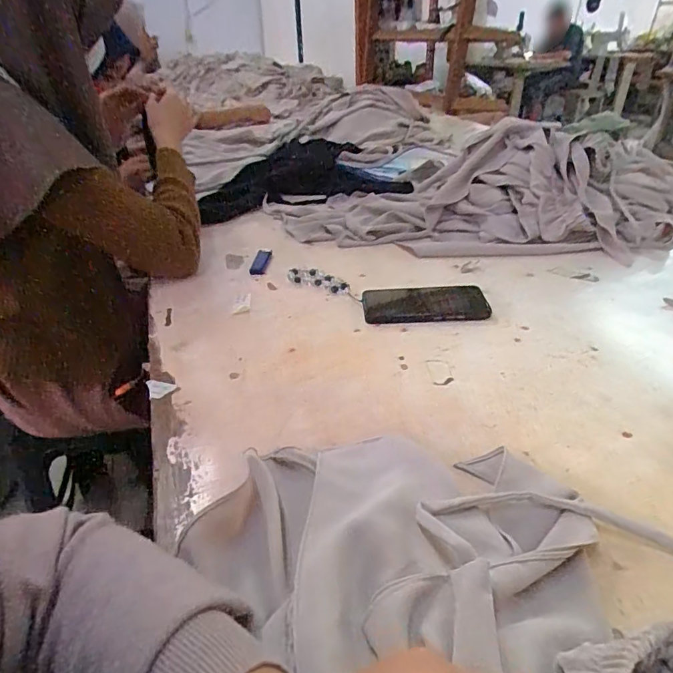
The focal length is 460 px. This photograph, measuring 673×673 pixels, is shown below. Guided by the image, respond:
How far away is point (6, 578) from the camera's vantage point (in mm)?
247

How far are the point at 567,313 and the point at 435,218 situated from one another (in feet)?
1.03

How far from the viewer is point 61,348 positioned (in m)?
0.72

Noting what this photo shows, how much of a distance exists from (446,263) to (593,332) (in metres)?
0.25

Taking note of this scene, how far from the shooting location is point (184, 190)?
0.75 metres

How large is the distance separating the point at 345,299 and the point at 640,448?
0.39 m

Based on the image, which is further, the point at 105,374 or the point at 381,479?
the point at 105,374

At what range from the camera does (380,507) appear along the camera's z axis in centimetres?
33.6

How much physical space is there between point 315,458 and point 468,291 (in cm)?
34.4

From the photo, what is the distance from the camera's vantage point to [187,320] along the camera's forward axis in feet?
2.06

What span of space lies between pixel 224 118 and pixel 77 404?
162.1 centimetres

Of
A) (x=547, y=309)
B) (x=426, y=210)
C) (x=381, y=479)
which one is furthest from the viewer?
(x=426, y=210)

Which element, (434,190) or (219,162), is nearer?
(434,190)

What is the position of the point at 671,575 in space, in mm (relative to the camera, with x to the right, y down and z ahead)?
(229, 163, 317)

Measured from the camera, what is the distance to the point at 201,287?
2.328 ft

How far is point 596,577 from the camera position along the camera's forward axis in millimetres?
316

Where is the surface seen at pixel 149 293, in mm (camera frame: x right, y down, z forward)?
(-277, -64, 686)

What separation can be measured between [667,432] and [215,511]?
0.41 metres

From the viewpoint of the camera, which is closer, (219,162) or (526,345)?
(526,345)

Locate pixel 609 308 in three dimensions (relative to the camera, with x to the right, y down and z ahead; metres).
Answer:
(0.356, -0.037, 0.604)

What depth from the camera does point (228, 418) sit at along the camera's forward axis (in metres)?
0.47

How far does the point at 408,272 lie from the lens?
2.301 ft

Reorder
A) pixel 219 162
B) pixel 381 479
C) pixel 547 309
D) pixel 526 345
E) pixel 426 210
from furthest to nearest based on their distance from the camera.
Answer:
pixel 219 162 > pixel 426 210 > pixel 547 309 > pixel 526 345 > pixel 381 479
